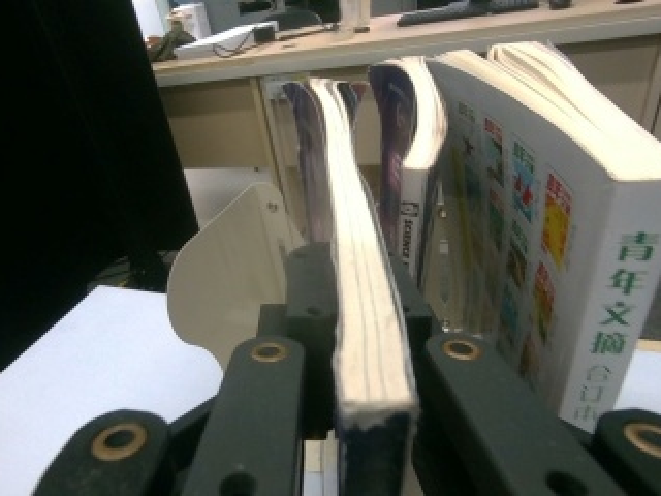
> does the surface at (201, 191) sit closer to the lens than the thin magazine located at (368, 342) does
A: No B: Yes
A
> In this picture, how far from the camera is the surface at (151, 170)?
A: 2.2 m B: 1.5 m C: 1.0 m
B
> Along the viewing direction, how far away is the surface at (25, 143)?
A: 2.6 m B: 1.3 m C: 1.8 m
B
> Depth-wise, which is further back, the surface at (403, 52) or the thick white book located at (573, 257)?
A: the thick white book located at (573, 257) B: the surface at (403, 52)
B
> How far back from the lens is the surface at (5, 129)?
A: 1.2 m B: 0.8 m
A
